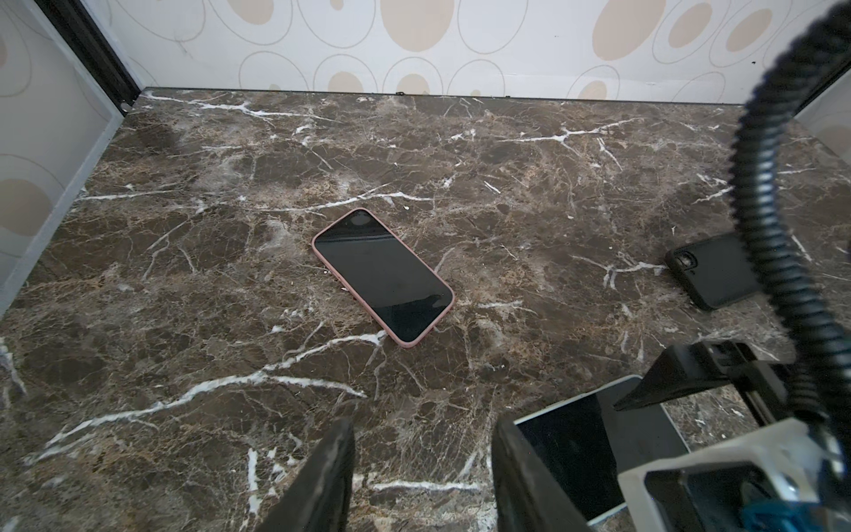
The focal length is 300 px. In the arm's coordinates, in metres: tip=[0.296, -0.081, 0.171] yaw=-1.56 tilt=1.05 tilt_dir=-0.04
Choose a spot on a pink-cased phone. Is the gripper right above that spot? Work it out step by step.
Pink-cased phone: at (406, 344)
Where the gripper would land: (401, 461)
Error right in the picture ≈ 0.002 m
Error up in the picture ≈ 0.084 m
Picture right, in the arm's axes = (cos(yaw), sin(yaw)) = (cos(-1.56), sin(-1.56)) = (0.011, -1.000)
Picture up, in the arm's axes = (-sin(yaw), cos(yaw)) = (1.000, 0.011)
Move = error right * picture right + error up * picture up = 0.002 * (0.011, -1.000) + 0.084 * (1.000, 0.011) = (0.084, -0.001) m
Target = tip + move = (0.296, -0.081) + (0.084, -0.001) = (0.380, -0.082) m
Distance to move = sqrt(0.084^2 + (-0.001)^2) = 0.084 m
Lined up (within 0.02 m)? 0.084 >= 0.02, so no
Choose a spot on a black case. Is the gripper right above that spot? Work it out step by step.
Black case: at (710, 267)
Where the gripper would land: (401, 461)
Error right in the picture ≈ 0.361 m
Error up in the picture ≈ 0.178 m
Picture right, in the arm's axes = (cos(yaw), sin(yaw)) = (cos(-1.56), sin(-1.56)) = (0.011, -1.000)
Picture up, in the arm's axes = (-sin(yaw), cos(yaw)) = (1.000, 0.011)
Move = error right * picture right + error up * picture up = 0.361 * (0.011, -1.000) + 0.178 * (1.000, 0.011) = (0.182, -0.359) m
Target = tip + move = (0.296, -0.081) + (0.182, -0.359) = (0.478, -0.440) m
Distance to move = sqrt(0.182^2 + (-0.359)^2) = 0.402 m
Lined up (within 0.02 m)? 0.402 >= 0.02, so no
